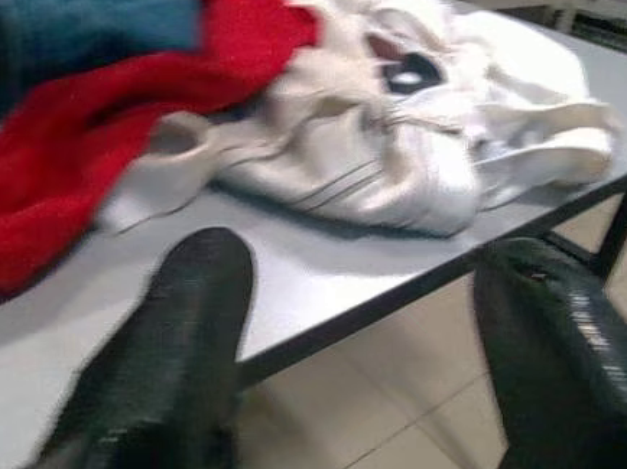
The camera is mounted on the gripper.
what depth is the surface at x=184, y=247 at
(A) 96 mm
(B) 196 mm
A
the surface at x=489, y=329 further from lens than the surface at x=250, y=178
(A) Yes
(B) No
B
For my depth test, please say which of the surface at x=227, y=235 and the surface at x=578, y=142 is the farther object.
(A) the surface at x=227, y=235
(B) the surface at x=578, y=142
B
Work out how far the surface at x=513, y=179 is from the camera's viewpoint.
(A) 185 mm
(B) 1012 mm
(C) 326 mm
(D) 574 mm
C
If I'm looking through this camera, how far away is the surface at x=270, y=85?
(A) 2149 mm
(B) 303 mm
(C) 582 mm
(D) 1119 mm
B
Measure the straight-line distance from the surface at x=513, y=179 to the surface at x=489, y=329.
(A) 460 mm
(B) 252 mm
B
